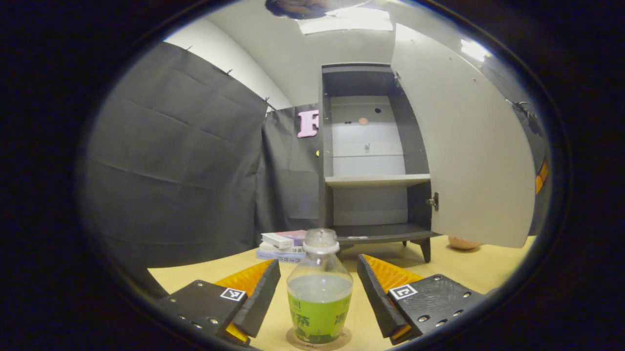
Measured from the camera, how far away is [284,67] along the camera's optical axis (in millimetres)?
1914

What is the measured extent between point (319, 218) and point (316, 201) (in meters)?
0.60

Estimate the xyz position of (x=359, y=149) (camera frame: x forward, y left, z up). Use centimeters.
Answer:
(76.7, -24.9, 16.3)

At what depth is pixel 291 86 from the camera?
2.39 m

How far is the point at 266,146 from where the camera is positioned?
1.30 m

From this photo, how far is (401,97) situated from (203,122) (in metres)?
1.19

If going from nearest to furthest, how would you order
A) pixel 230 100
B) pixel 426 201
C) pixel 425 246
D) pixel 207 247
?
pixel 425 246 → pixel 426 201 → pixel 207 247 → pixel 230 100

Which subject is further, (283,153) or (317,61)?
(317,61)

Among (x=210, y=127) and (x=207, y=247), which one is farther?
(x=210, y=127)

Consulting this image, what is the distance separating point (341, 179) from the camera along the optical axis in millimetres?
468

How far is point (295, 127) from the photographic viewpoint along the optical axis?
4.561 ft

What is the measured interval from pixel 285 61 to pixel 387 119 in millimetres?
2149

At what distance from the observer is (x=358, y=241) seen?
42.0cm

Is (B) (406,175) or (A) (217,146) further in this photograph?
(A) (217,146)

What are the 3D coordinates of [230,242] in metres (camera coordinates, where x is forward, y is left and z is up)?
(0.891, 0.559, -0.512)

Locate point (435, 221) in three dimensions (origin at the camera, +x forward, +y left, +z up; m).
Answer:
(0.347, -0.381, -0.151)

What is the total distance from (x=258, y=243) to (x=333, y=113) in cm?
115.3

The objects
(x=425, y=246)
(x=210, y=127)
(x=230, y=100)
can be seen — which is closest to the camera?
(x=425, y=246)

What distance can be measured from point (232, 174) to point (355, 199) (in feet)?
2.81

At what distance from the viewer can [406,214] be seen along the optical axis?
2.122 feet

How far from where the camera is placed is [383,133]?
751 millimetres

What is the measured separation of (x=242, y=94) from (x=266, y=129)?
47.3 cm

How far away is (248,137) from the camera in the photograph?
1.22m
